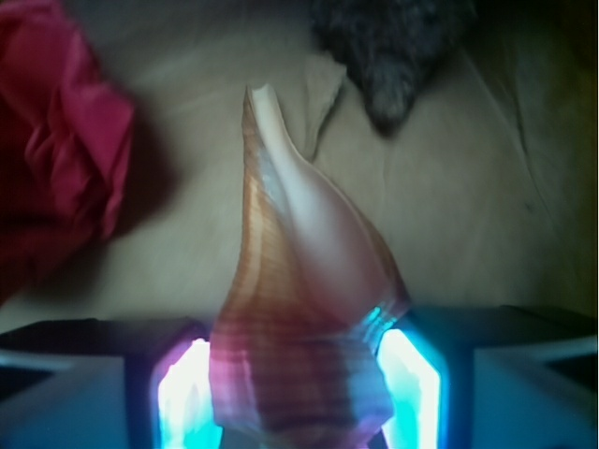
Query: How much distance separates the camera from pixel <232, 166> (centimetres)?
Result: 7 cm
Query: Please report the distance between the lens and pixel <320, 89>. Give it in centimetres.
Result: 7 cm
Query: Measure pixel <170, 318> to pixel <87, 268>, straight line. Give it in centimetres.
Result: 2 cm
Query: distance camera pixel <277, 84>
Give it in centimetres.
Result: 8 cm
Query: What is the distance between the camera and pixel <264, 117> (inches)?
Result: 3 in
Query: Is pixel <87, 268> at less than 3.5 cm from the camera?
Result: no
